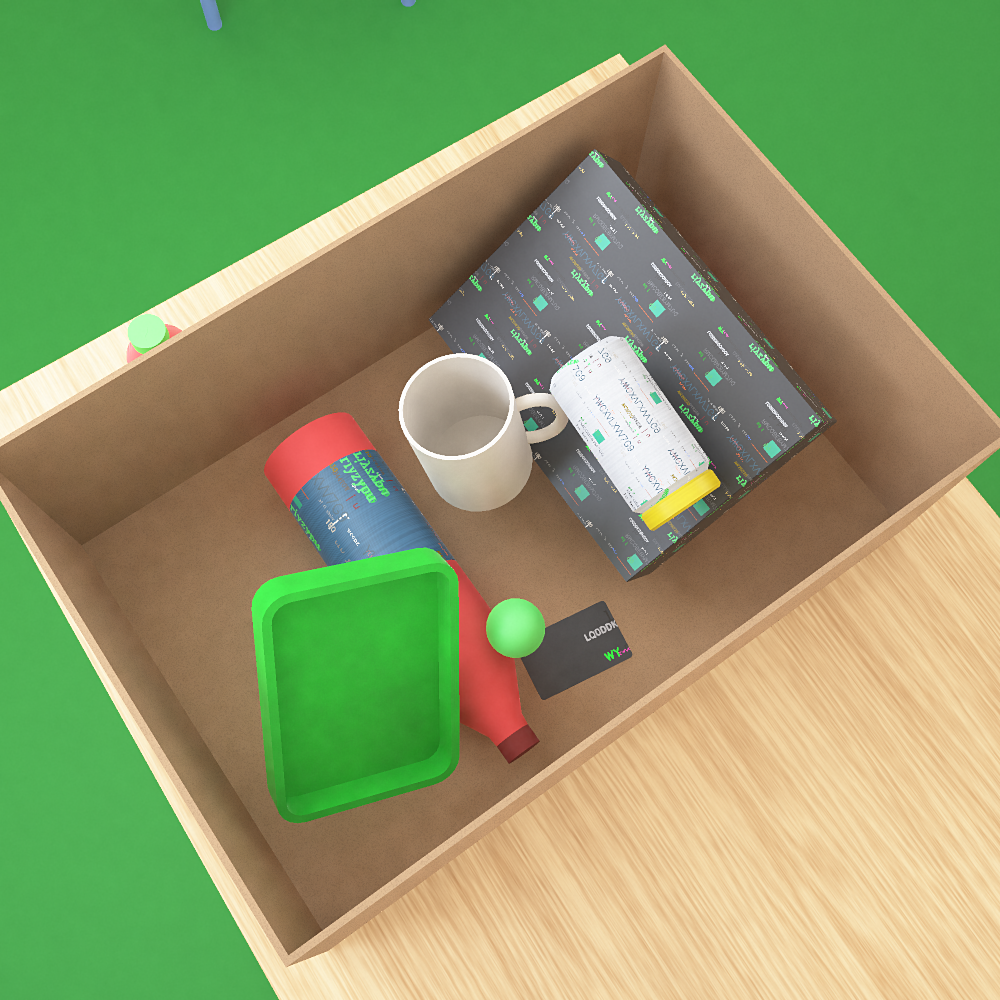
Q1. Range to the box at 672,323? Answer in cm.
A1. Around 91.9 centimeters.

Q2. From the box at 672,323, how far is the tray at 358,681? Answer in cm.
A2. Around 36.1 centimeters.

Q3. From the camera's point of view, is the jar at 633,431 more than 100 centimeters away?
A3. No.

